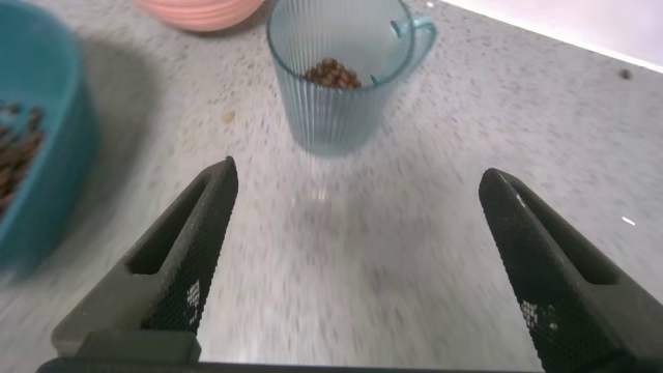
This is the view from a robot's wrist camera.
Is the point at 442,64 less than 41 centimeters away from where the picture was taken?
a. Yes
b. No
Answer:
a
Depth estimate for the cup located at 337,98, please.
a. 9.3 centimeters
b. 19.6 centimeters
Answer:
b
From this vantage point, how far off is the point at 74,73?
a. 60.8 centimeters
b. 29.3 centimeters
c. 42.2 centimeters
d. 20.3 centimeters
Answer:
d
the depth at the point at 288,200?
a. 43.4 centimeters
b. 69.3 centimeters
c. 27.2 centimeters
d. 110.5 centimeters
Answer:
c
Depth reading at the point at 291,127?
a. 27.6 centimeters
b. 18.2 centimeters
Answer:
a
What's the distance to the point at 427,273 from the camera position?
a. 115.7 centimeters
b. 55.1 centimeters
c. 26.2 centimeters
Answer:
c
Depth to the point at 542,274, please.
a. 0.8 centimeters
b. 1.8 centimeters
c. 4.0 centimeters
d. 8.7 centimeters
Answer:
d
